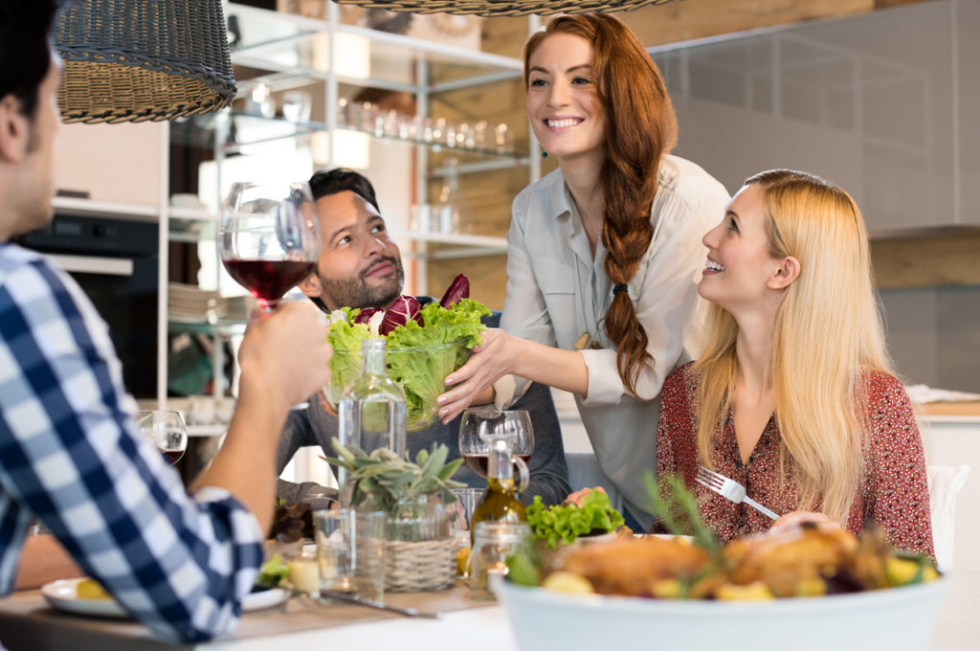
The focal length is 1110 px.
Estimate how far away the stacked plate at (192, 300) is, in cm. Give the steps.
Endpoints: (167, 313), (223, 313)
True size ≈ 21.4 cm
Size in the image = 223 - 167 = 56 px
Distance from the camera = focal length · true size / size in the image = 1110 · 21.4 / 56 = 424.2 cm
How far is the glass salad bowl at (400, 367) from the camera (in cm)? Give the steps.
Endpoints: (330, 367), (468, 357)
True size ≈ 20.9 cm
Size in the image = √((468 - 330)² + (367 - 357)²) = 138 px
Distance from the camera = focal length · true size / size in the image = 1110 · 20.9 / 138 = 168.1 cm
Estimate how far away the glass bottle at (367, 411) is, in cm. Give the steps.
Endpoints: (382, 338), (343, 505)
True size ≈ 21.7 cm
Size in the image = √((382 - 343)² + (505 - 338)²) = 171 px
Distance from the camera = focal length · true size / size in the image = 1110 · 21.7 / 171 = 140.9 cm
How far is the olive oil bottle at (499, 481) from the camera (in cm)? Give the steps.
Endpoints: (511, 436), (472, 539)
True size ≈ 13.3 cm
Size in the image = √((511 - 472)² + (539 - 436)²) = 110 px
Distance from the camera = focal length · true size / size in the image = 1110 · 13.3 / 110 = 134.2 cm
